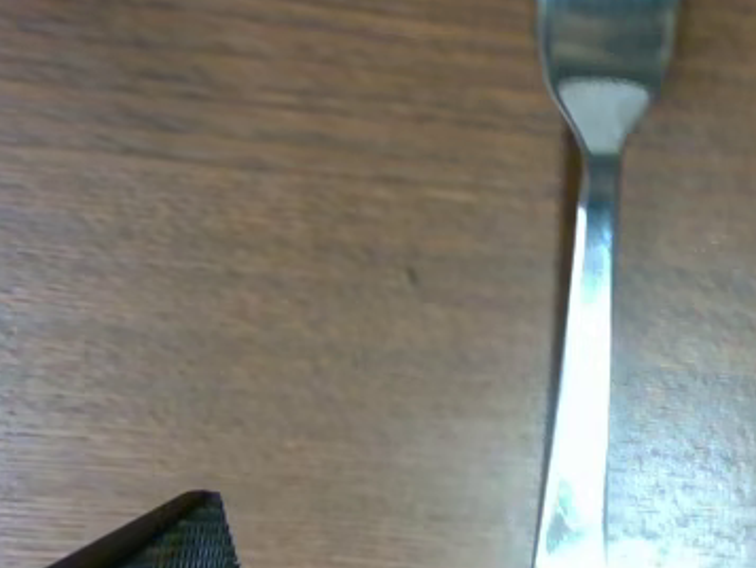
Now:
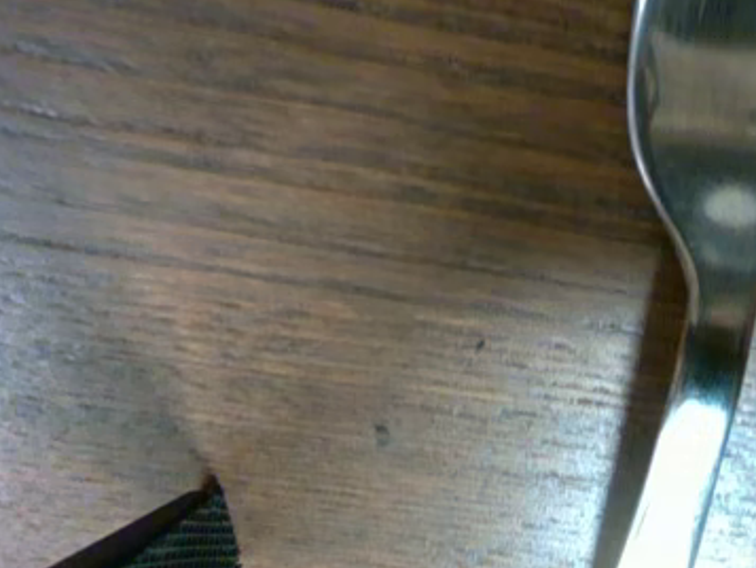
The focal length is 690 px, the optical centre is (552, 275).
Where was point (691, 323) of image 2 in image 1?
[589, 183]
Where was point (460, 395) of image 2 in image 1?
[457, 245]
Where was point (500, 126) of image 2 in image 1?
[469, 74]
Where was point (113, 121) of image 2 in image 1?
[252, 87]
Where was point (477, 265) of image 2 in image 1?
[462, 159]
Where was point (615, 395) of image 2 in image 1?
[551, 238]
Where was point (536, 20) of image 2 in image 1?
[484, 13]
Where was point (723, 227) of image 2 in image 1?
[597, 120]
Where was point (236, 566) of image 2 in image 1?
on the gripper
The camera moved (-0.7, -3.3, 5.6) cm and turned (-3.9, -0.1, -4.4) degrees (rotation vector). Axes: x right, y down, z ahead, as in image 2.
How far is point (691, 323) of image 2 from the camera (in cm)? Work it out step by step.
Match in image 1: (589, 183)
Lens distortion: small
With the camera's turn undone = (589, 183) rotated by (3.9, 0.1, 4.4) degrees = (599, 138)
Shift in y = 138 - 323 = -185 px
Pixels from centre = 138 - 275 = -137 px
Depth = (focal length × move down - pixels from centre × move ahead) / shift = (690 × (-3.3) - (-137) × 5.6) / (-185) = (-2277 - (-767.2)) / (-185) = -1509.8 / (-185) = 8.2 cm
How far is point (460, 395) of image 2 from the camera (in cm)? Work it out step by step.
Match in image 1: (457, 245)
Lens distortion: small
With the camera's turn undone = (457, 245) rotated by (3.9, 0.1, 4.4) degrees = (462, 191)
Shift in y = 191 - 395 = -204 px
Pixels from centre = 191 - 275 = -84 px
Depth = (focal length × move down - pixels from centre × move ahead) / shift = (690 × (-3.3) - (-84) × 5.6) / (-204) = (-2277 - (-470.4)) / (-204) = -1806.6 / (-204) = 8.9 cm
